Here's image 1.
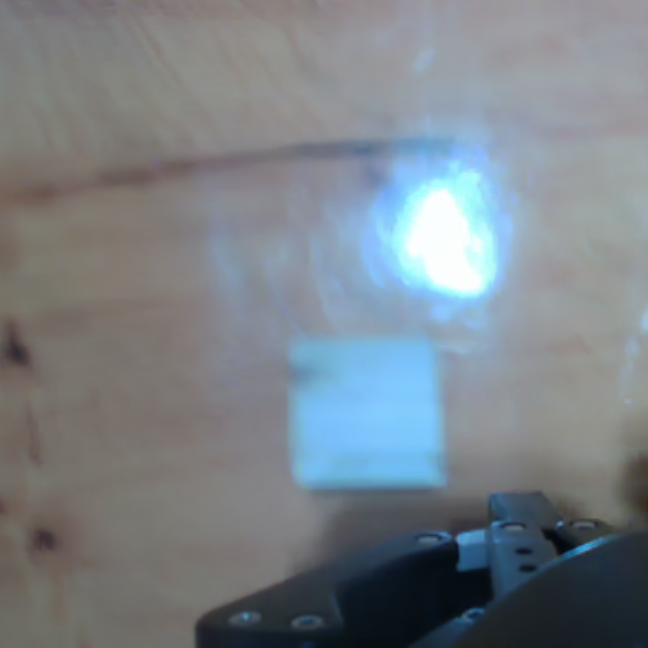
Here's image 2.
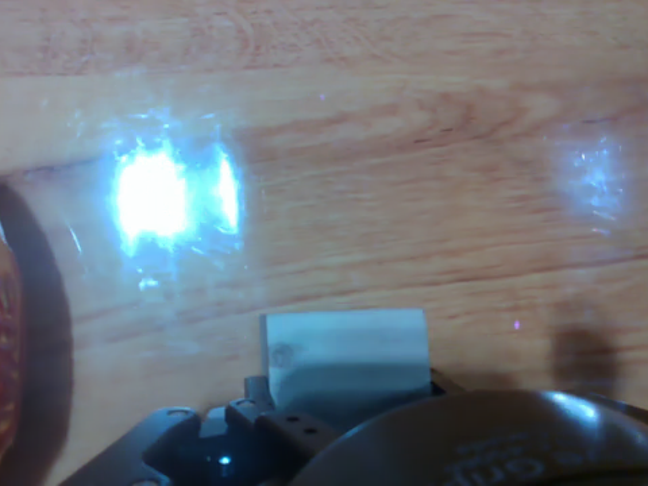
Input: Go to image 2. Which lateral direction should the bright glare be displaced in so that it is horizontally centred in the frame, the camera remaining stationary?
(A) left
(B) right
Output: (B) right
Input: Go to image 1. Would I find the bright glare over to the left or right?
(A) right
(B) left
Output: (A) right
